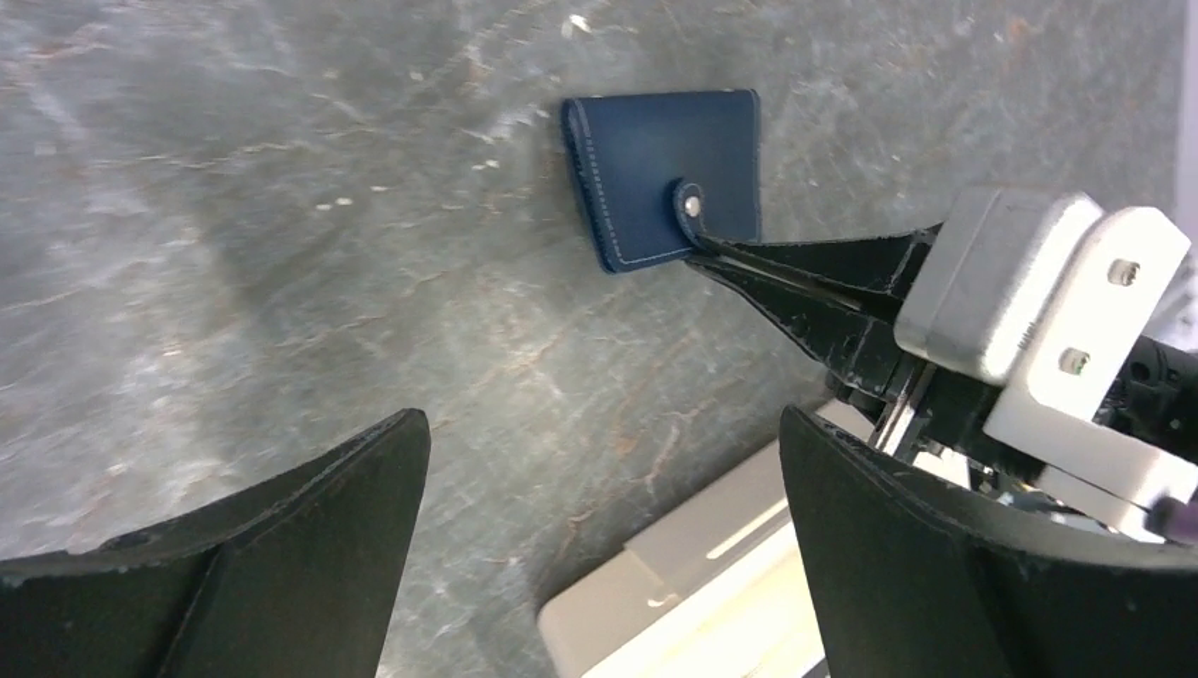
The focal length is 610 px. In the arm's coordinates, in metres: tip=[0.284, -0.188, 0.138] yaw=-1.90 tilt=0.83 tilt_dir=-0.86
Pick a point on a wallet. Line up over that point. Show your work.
Wallet: at (659, 147)
Going straight down, the gripper lands at: (456, 336)
Gap right in the image ≈ 0.088 m
Gap up in the image ≈ 0.080 m
Image right, in the arm's axes = (cos(yaw), sin(yaw)) = (cos(-1.90), sin(-1.90)) = (-0.323, -0.946)
Image up, in the arm's axes = (-sin(yaw), cos(yaw)) = (0.946, -0.323)
Move = gap right × image right + gap up × image up = 0.088 × (-0.323, -0.946) + 0.080 × (0.946, -0.323) = (0.047, -0.109) m
Goal = tip + move = (0.284, -0.188) + (0.047, -0.109) = (0.331, -0.297) m
Distance to move = √(0.047² + (-0.109)²) = 0.119 m
Lined up before moving (within 0.02 m)? 0.119 ≥ 0.02, so no
